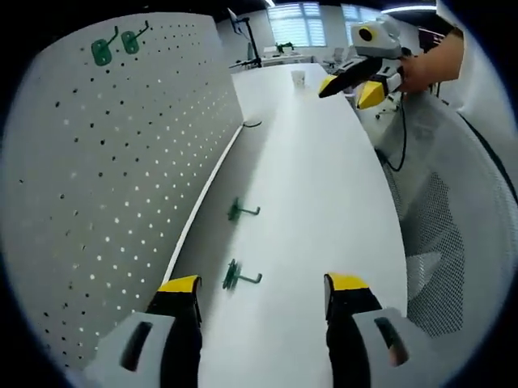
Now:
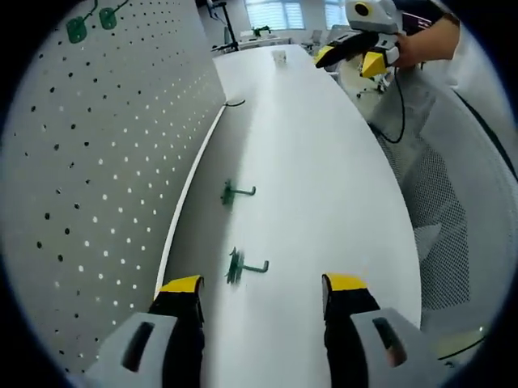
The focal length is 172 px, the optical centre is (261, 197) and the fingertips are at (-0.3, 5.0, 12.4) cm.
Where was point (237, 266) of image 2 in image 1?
[234, 276]
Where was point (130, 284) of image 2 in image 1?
[134, 293]
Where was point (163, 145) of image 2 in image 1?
[181, 163]
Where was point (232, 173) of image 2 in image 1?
[242, 192]
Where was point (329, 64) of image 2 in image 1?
[332, 93]
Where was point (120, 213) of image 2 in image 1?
[138, 219]
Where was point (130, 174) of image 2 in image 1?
[150, 186]
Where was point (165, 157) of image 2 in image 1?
[182, 173]
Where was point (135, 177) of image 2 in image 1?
[154, 189]
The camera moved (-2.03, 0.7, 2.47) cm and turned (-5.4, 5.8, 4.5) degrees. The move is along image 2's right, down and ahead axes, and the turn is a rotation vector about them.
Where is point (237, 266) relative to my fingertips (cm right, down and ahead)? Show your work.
Same point in image 1: (234, 276)
Lens distortion: small
Corrected for the turn = (234, 276) rotated by (5.4, -5.8, -4.5) degrees = (223, 261)
Shift in x = 223 - 237 = -14 px
Pixels from centre = 223 - 261 = -38 px
Depth = (focal length * move right - pixels from centre * move ahead) / shift = (172 * (-2.03) - (-38) * 2.47) / (-14) = (-349.16 - (-93.86)) / (-14) = -255.3 / (-14) = 18.2 cm
Right of the camera ~ -2.7 cm
Down from the camera ~ 7.9 cm
Offset = (right, down, depth) - fingertips = (-2.7, 7.9, 18.2) - (-0.3, 5.0, 12.4) = (-2.4, 2.9, 5.8) cm
Between the fingers? no
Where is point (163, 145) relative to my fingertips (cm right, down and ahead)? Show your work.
Same point in image 1: (181, 163)
Lens distortion: too large to triangulate
Estimated depth ~ 21.4 cm
Right of the camera ~ -14.3 cm
Down from the camera ~ -7.5 cm
Offset = (right, down, depth) - fingertips = (-14.3, -7.5, 21.4) - (-0.3, 5.0, 12.4) = (-14.0, -12.5, 9.0) cm
Between the fingers? no
